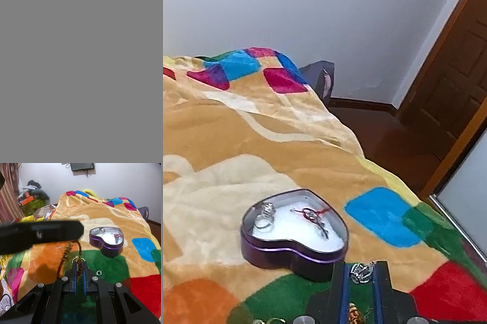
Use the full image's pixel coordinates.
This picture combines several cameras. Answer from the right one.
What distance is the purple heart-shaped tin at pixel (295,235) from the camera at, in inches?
9.7 inches
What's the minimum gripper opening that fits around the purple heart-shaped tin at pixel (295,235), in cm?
10.1 centimetres
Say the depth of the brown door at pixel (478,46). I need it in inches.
64.9 inches
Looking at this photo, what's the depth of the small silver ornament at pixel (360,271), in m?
0.124 metres
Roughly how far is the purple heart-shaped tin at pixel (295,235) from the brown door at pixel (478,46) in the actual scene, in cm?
202.8 centimetres
